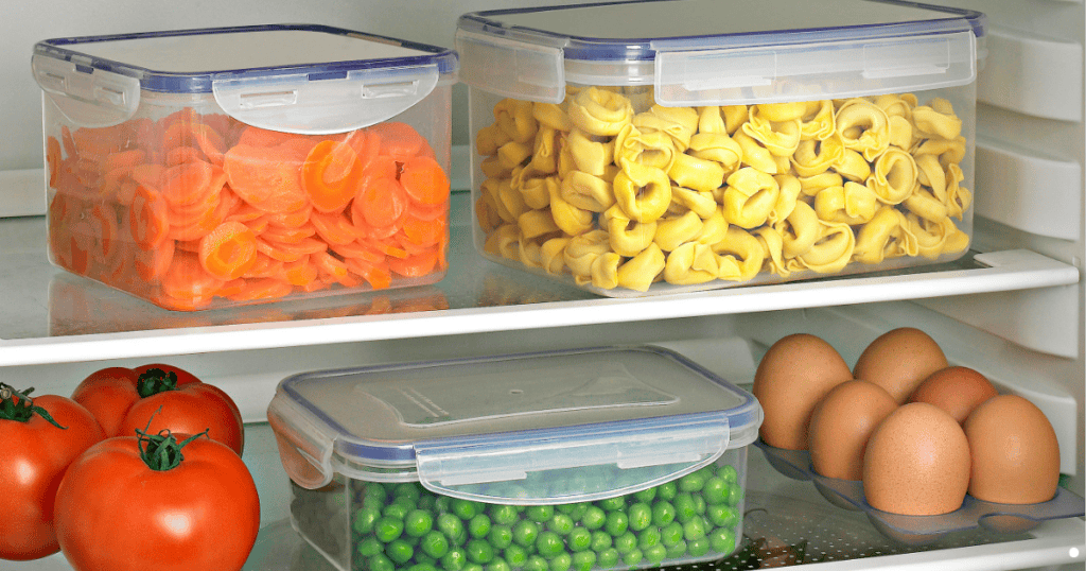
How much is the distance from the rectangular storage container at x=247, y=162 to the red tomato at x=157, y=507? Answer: 14.3 cm
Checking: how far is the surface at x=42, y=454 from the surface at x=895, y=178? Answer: 38.6 cm
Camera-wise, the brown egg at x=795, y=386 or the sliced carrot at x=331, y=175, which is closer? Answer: the sliced carrot
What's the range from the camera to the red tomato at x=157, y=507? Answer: 78.9 cm
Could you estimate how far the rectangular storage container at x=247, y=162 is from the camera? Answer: 78.7 cm
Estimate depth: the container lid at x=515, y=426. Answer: 84.3 cm
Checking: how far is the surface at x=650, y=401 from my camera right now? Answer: 87.6 cm
